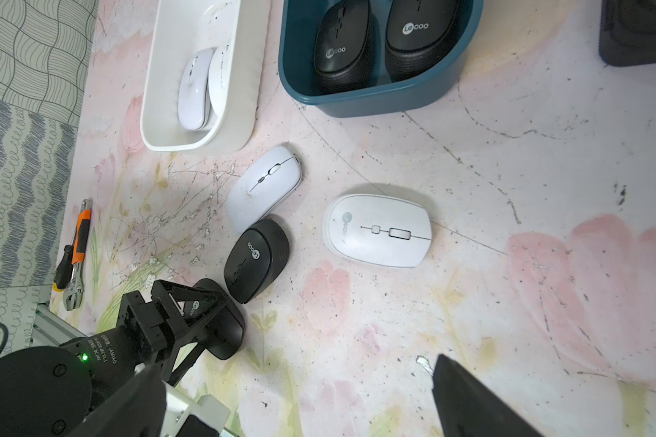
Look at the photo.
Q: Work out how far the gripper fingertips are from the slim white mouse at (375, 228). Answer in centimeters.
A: From the fingertips, the distance to the slim white mouse at (375, 228) comes to 16.7 centimeters.
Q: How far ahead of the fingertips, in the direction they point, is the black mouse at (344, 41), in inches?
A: Ignoring sideways offset, the black mouse at (344, 41) is ahead of the fingertips along the approach axis by 9.9 inches.
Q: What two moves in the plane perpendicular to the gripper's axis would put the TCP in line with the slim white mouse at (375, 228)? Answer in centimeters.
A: The sideways and vertical offset from the gripper's axis to the slim white mouse at (375, 228) is 6.5 centimeters to the right and 2.8 centimeters down.
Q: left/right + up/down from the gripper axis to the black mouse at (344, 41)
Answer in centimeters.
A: To line the gripper up with the black mouse at (344, 41) in its own frame, it should move 4.4 centimeters to the right and 10.7 centimeters up.
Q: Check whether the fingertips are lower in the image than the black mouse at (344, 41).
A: Yes.
